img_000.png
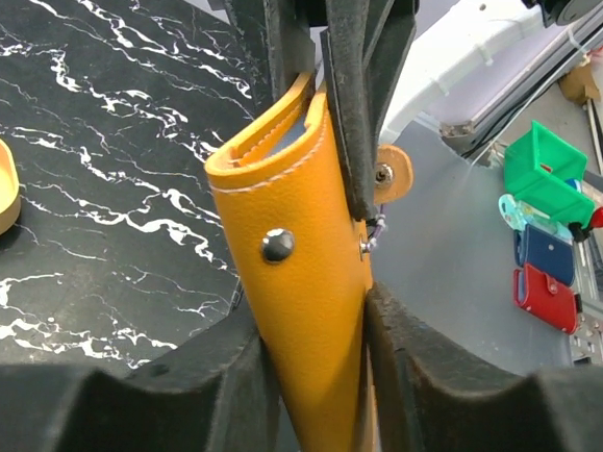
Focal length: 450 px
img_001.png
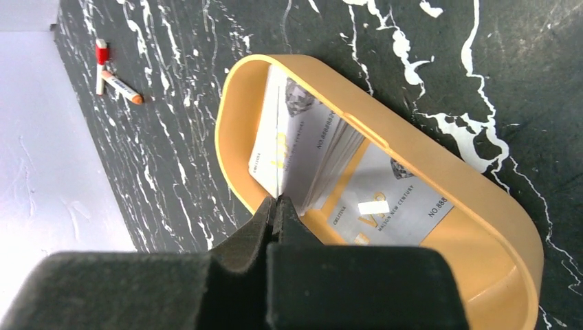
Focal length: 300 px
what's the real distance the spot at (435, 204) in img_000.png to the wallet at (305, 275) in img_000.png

My estimate is 64.2 cm.

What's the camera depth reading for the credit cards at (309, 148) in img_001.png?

It's roughly 17.3 cm from the lens.

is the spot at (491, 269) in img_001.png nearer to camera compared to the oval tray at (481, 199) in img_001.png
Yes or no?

No.

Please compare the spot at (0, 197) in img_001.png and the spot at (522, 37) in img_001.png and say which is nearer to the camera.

The spot at (522, 37) in img_001.png.

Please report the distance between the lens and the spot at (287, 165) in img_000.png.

Around 7.9 cm.

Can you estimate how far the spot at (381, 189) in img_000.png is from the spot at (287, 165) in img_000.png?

Looks like 8.3 cm.

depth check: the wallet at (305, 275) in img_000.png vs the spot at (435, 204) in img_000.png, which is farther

The spot at (435, 204) in img_000.png, by depth.

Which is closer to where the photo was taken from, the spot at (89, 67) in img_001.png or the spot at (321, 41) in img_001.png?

The closer one is the spot at (321, 41) in img_001.png.

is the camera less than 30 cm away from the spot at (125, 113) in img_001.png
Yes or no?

No.

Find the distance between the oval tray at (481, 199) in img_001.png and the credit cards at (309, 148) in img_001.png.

approx 8.9 cm

